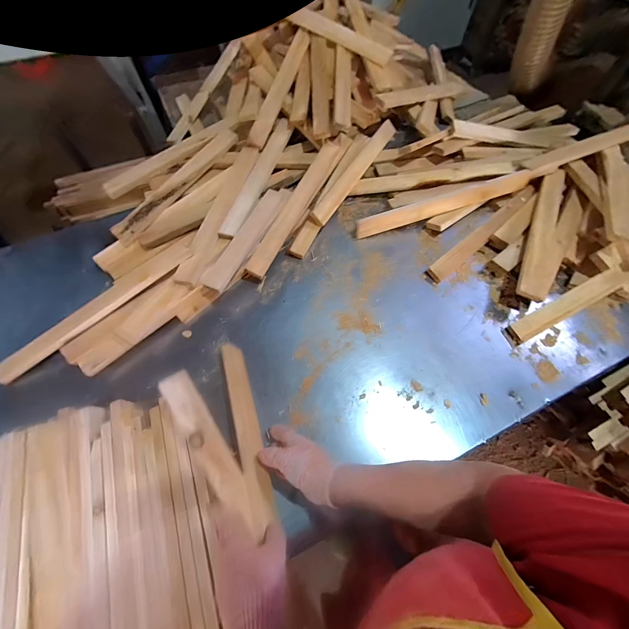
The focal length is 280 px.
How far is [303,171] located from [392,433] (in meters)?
0.80

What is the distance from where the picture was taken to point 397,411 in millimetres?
600

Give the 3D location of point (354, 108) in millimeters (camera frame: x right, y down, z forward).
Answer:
(137, -705, 944)

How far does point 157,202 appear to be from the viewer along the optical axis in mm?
772

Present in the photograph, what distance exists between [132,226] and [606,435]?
4.417 feet

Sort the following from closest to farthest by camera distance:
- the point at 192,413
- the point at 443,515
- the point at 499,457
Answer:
the point at 443,515 → the point at 192,413 → the point at 499,457

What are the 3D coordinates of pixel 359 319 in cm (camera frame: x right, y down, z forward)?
(11.4, 1.4, 69.8)

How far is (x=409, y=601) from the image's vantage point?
0.20 m

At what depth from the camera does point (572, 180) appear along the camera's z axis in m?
0.86

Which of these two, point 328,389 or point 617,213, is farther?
point 617,213

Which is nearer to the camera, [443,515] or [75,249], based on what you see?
[443,515]

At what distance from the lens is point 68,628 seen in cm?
41.3

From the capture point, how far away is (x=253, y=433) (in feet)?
1.68

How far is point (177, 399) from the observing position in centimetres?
42.0

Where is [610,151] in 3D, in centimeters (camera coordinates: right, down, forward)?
(96.9, -53.3, 89.9)

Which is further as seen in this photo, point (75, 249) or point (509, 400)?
point (75, 249)

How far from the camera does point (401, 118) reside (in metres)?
1.11

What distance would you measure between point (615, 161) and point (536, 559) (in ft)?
4.12

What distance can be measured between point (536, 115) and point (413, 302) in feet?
3.69

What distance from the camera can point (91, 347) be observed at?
613mm

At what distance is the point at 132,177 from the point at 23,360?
23.01 inches

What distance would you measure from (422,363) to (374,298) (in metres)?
0.20

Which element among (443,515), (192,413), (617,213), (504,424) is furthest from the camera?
(617,213)
